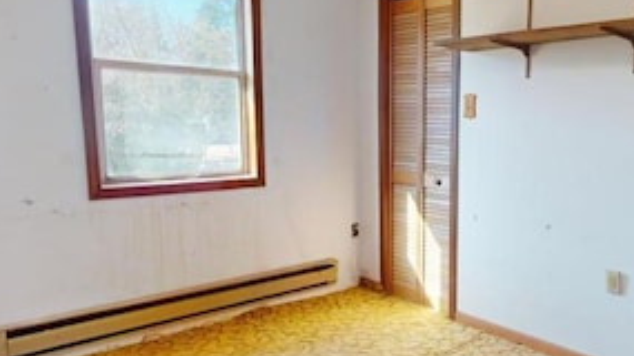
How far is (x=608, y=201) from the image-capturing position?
227 centimetres

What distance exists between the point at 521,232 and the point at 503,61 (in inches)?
36.1

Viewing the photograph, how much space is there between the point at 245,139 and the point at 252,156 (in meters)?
0.11

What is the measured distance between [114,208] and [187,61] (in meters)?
0.85

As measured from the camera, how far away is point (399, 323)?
10.3 feet

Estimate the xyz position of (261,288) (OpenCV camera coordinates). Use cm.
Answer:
(-28, 67, 349)

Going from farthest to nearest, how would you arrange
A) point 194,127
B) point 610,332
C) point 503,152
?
point 194,127, point 503,152, point 610,332

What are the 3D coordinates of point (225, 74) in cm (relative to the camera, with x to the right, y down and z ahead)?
(-45, -58, 332)

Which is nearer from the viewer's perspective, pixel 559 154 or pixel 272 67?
pixel 559 154

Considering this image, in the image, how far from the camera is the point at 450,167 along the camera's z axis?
10.2ft

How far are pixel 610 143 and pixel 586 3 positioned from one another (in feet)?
2.21

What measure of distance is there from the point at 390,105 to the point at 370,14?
1.99ft

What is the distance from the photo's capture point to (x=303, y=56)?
11.5 ft

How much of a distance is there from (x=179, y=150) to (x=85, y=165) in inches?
18.0

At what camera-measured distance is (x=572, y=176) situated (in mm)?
2426

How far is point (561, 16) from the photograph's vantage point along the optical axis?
2.44m

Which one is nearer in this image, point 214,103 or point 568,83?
point 568,83

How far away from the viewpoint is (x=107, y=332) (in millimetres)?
3075

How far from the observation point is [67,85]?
2907 millimetres

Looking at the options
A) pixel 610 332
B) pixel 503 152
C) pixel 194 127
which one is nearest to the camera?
pixel 610 332

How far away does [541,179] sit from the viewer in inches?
102

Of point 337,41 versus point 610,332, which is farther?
point 337,41

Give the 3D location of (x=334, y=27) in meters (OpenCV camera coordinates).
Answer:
(0.16, -0.96, 3.61)
